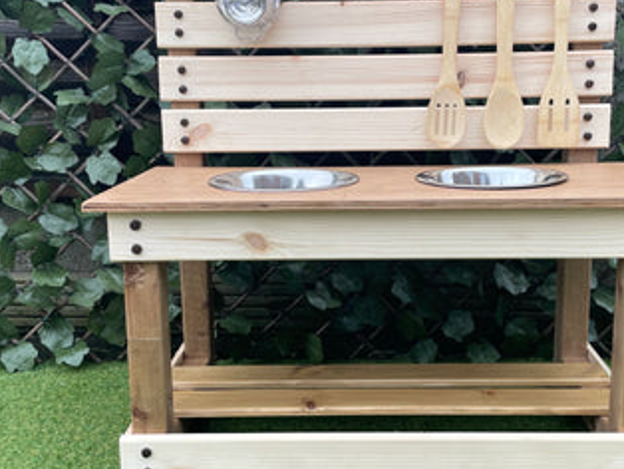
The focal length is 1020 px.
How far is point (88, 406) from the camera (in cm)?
157.3
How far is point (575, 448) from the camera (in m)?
1.335
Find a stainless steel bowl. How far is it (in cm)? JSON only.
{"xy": [491, 177], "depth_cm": 145.2}
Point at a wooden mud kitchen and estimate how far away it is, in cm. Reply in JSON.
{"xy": [394, 90], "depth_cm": 156.3}
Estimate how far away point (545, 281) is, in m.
1.718
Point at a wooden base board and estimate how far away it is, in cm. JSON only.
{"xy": [394, 458], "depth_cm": 134.0}
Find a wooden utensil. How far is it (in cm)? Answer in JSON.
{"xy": [505, 76], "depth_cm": 152.4}
